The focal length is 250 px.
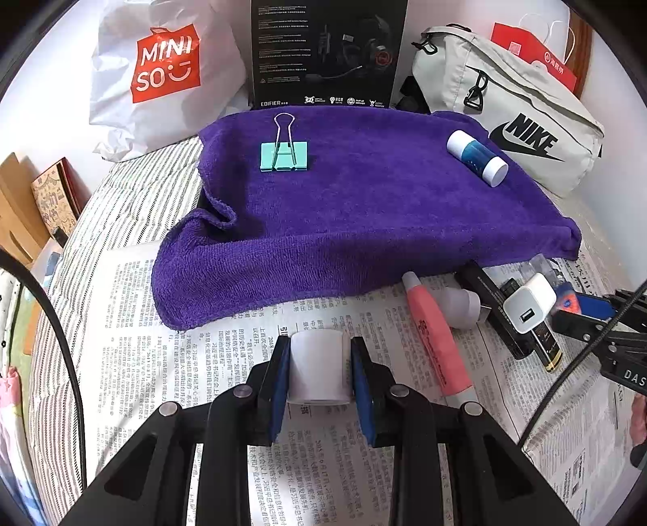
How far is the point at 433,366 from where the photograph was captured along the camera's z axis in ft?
0.400

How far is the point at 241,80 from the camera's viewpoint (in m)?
0.245

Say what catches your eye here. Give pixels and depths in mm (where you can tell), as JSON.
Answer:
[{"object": "blue tube", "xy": [477, 158], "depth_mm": 210}, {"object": "bed", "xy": [134, 202], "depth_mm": 191}, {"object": "white cylinder", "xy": [320, 368], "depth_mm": 98}, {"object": "grey pouch", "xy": [518, 121]}, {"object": "white bag", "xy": [162, 73]}, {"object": "pale cap", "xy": [461, 308], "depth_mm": 122}]

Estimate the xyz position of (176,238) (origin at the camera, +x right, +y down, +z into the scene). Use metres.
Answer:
(-0.076, -0.022, 0.115)

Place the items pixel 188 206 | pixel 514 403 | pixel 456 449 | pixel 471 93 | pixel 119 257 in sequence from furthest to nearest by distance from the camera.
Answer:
pixel 471 93 > pixel 188 206 > pixel 119 257 > pixel 514 403 > pixel 456 449

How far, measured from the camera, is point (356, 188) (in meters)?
0.192

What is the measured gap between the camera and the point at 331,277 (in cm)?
13.1

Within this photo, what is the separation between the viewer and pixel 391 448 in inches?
3.82

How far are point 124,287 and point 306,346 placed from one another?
138 millimetres

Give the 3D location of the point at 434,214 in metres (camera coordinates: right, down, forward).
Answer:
(0.093, -0.054, 0.181)

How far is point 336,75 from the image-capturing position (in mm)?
264

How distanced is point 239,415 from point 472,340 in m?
0.135

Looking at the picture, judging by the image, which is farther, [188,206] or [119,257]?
[188,206]

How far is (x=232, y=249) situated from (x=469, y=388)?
0.446ft

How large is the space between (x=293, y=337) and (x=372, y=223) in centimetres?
10.3

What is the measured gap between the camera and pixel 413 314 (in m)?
0.135

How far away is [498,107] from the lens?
21.4cm

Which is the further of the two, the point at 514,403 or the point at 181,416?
the point at 514,403
